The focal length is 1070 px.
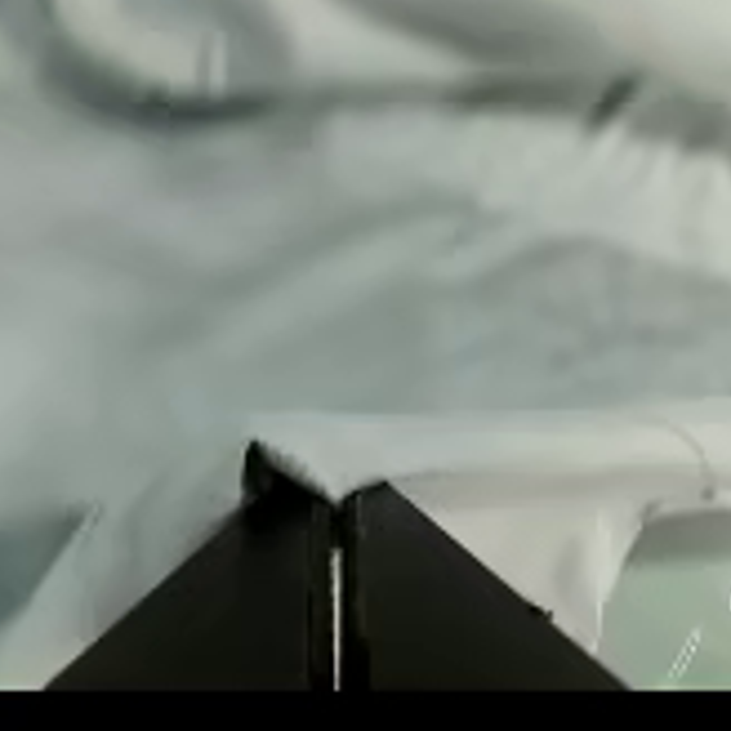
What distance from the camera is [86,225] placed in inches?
8.01

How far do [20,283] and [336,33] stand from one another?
0.271ft

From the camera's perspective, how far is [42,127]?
7.60 inches

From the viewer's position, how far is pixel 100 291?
0.209 meters

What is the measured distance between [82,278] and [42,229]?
0.50 inches

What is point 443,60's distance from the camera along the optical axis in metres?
0.239

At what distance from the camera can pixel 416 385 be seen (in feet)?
0.868

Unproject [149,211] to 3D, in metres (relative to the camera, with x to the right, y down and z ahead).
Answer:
(-0.043, -0.030, 0.210)

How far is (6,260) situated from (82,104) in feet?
0.106

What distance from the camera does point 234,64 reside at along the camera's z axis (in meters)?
0.211

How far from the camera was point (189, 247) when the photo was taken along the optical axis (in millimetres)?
217

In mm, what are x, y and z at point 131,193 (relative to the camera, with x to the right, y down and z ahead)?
(-45, -33, 207)

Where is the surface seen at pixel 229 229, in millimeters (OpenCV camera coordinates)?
(-28, -28, 221)

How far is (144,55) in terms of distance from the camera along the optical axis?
0.658 ft

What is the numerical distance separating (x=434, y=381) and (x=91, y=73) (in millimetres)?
115

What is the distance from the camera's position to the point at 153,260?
214mm

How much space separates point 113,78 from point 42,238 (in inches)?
1.30
